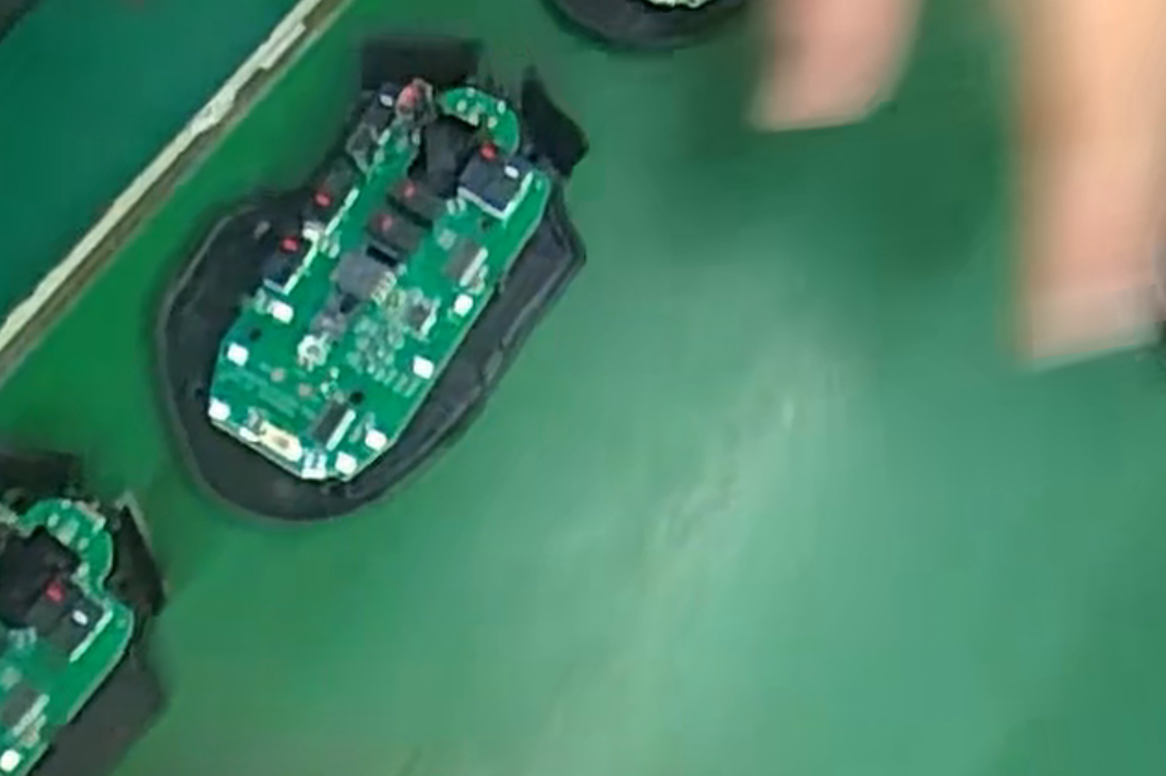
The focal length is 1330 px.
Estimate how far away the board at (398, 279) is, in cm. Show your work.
Opposite edges: (542, 81), (206, 487)
Actual span ≈ 12.2 cm
Span in the image = √((542 - 206)² + (487 - 81)²) = 527 px
Depth = focal length × actual span / span in the image = 1330 × 12.2 / 527 = 30.8 cm
